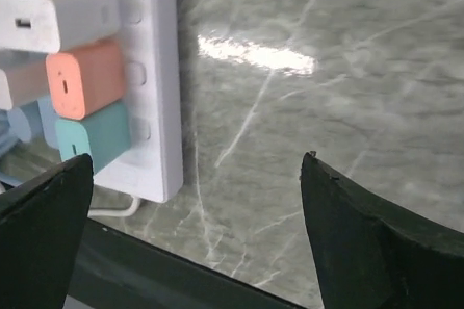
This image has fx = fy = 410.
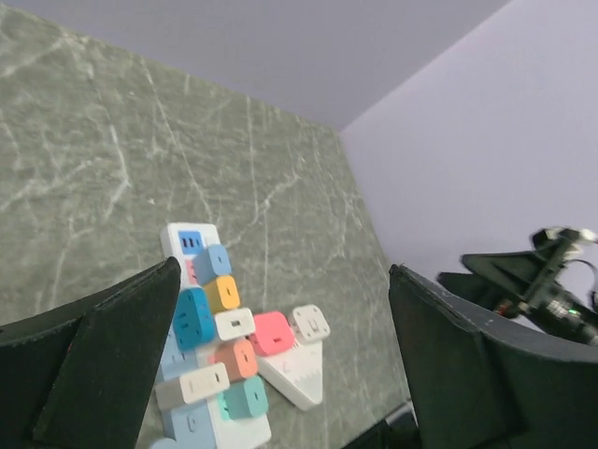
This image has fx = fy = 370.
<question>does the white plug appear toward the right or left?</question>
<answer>left</answer>
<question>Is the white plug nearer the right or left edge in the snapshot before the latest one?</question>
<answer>left</answer>
